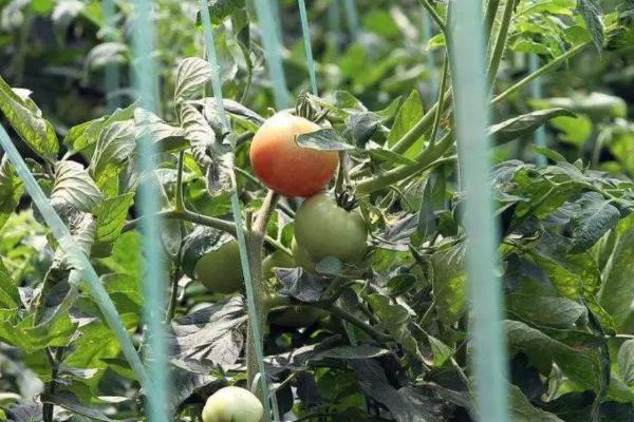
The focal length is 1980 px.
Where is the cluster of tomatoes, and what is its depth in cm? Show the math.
Location: (311, 214)
Endpoints: (239, 290), (319, 128)
Size in the image = sqrt((319 - 239)**2 + (290 - 128)**2) = 181 px
Actual size ~ 15.0 cm
Depth = focal length * actual size / size in the image = 1980 * 15.0 / 181 = 164.1 cm
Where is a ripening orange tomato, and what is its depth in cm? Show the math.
Location: (291, 157)
Endpoints: (260, 127), (322, 189)
Size in the image = sqrt((322 - 260)**2 + (189 - 127)**2) = 88 px
Actual size ~ 7.3 cm
Depth = focal length * actual size / size in the image = 1980 * 7.3 / 88 = 164.2 cm
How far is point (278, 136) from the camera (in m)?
1.633
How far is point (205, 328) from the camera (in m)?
1.657
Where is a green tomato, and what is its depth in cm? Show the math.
Location: (330, 230)
Endpoints: (297, 211), (365, 251)
Size in the image = sqrt((365 - 297)**2 + (251 - 211)**2) = 79 px
Actual size ~ 6.5 cm
Depth = focal length * actual size / size in the image = 1980 * 6.5 / 79 = 162.9 cm
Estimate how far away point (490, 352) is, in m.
1.290
